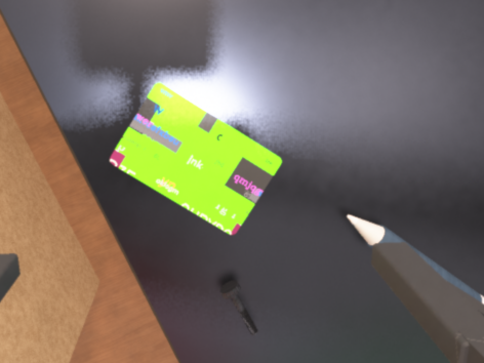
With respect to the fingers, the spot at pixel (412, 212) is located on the right.
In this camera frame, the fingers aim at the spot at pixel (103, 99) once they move up.
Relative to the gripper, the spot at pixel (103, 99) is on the left.
